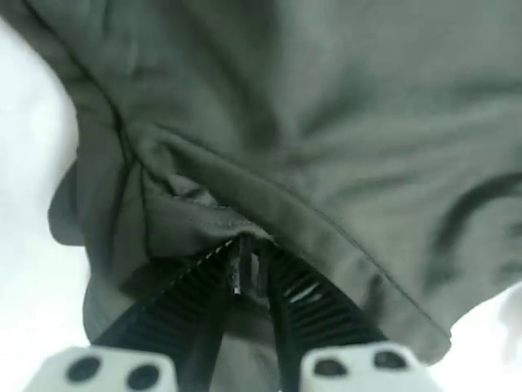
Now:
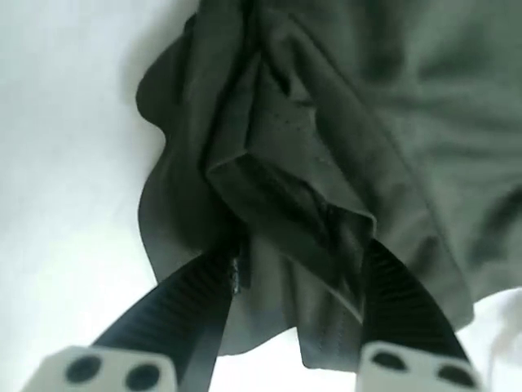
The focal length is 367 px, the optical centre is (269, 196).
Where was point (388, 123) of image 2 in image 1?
[292, 182]
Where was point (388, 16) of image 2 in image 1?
[254, 89]
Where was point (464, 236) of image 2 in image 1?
[414, 262]
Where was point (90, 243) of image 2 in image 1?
hidden
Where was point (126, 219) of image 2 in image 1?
[79, 335]
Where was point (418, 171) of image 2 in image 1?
[339, 215]
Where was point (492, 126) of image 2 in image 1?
[402, 150]
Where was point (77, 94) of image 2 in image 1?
[1, 239]
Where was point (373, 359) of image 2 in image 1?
on the gripper
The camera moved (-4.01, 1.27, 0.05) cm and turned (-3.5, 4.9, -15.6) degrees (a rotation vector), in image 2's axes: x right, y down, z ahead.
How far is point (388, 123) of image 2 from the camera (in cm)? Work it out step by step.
Same point in image 1: (292, 182)
Lens distortion: small
Corrected for the turn = (292, 182) rotated by (3.5, -4.9, 15.6) degrees = (267, 162)
Disparity in x = 267 - 388 = -121 px
Pixels from centre = 267 - 269 = -2 px
Depth = (focal length × move right - pixels from centre × move ahead) / disparity = (367 × (-4.01) - (-2) × 0.05) / (-121) = (-1471.67 - (-0.1)) / (-121) = -1471.57 / (-121) = 12.2 cm
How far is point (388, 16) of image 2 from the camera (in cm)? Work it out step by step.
Same point in image 1: (254, 89)
Lens distortion: small
Corrected for the turn = (254, 89) rotated by (3.5, -4.9, 15.6) degrees = (255, 60)
Disparity in x = 255 - 388 = -133 px
Pixels from centre = 255 - 269 = -14 px
Depth = (focal length × move right - pixels from centre × move ahead) / disparity = (367 × (-4.01) - (-14) × 0.05) / (-133) = (-1471.67 - (-0.7)) / (-133) = -1470.97 / (-133) = 11.1 cm
